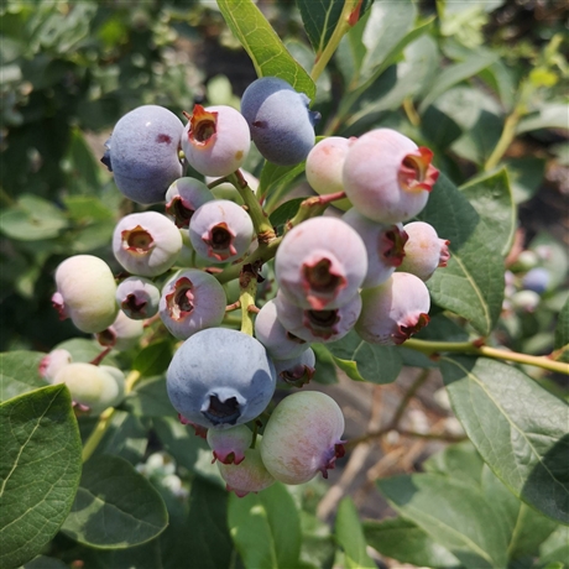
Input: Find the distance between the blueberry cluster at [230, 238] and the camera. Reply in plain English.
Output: The distance from the camera to the blueberry cluster at [230, 238] is 12.9 centimeters.
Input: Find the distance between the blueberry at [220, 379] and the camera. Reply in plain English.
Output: The distance from the camera to the blueberry at [220, 379] is 12.0 centimeters.
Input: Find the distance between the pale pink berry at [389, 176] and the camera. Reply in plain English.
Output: The distance from the camera to the pale pink berry at [389, 176] is 11.6 centimeters.
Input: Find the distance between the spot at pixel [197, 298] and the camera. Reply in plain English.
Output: The distance from the camera to the spot at pixel [197, 298] is 13.1 centimeters.
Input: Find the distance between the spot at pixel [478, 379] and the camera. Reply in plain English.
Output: The distance from the camera to the spot at pixel [478, 379] is 17.1 centimeters.
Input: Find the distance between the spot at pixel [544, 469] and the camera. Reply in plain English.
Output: The distance from the camera to the spot at pixel [544, 469] is 15.5 centimeters.
